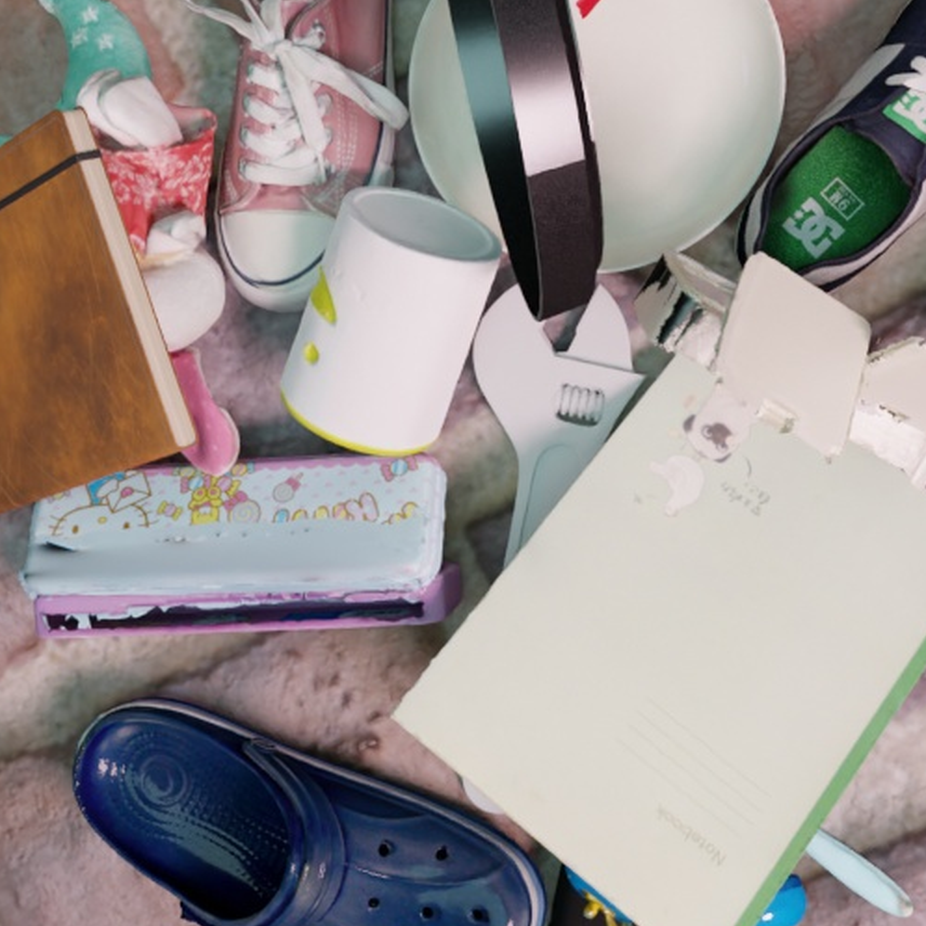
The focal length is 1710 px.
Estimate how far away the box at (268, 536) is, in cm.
84.7
